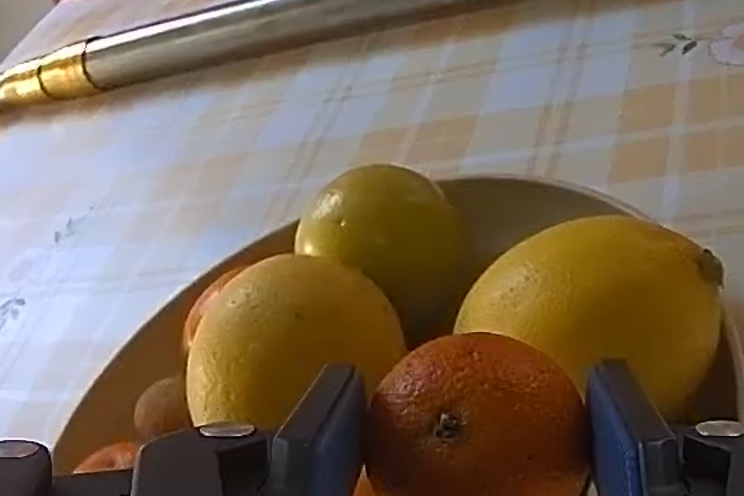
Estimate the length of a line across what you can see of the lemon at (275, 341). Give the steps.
Physical size ≈ 5.3 cm
Opposite edges: (187, 374), (387, 300)
Size in pixels = √((387 - 187)² + (374 - 300)²) = 213 px
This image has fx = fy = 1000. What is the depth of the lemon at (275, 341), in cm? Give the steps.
Depth = focal length × physical size / size in pixels = 1000 × 5.3 / 213 = 24.9 cm
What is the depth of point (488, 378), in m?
0.12
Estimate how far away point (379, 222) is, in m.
0.27
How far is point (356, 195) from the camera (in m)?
0.27
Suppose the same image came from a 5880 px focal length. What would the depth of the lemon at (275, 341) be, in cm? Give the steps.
Depth = focal length × physical size / size in pixels = 5880 × 5.3 / 213 = 146.3 cm
